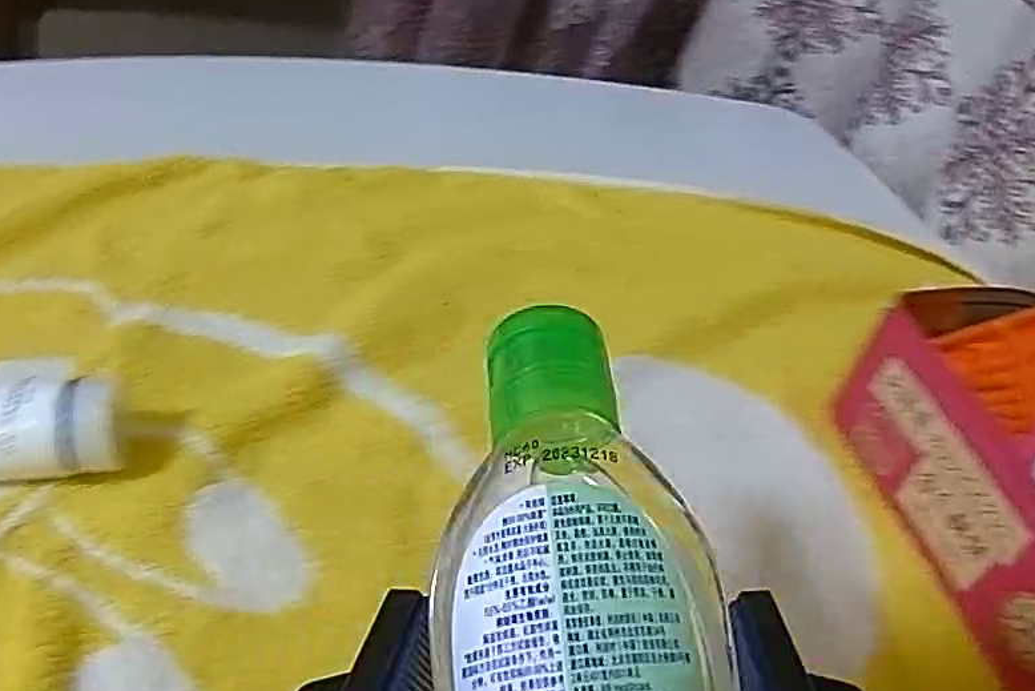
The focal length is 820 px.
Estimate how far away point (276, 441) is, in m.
0.246
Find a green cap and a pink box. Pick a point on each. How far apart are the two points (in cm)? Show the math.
Green cap: at (551, 368), depth ≈ 13.6 cm
Pink box: at (1009, 595), depth ≈ 24.8 cm
Offset in the image plane ≈ 16.9 cm
Depth offset = 24.8 - 13.6 = 11.2 cm
Total distance = sqrt(offset in the image plane^2 + depth offset^2) = sqrt(16.9^2 + 11.2^2) = 20.3 cm
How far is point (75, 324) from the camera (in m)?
0.256
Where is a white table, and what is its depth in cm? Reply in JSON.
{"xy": [303, 109], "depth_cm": 42.3}
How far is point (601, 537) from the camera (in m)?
0.111
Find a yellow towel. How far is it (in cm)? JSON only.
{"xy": [250, 262], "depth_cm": 30.7}
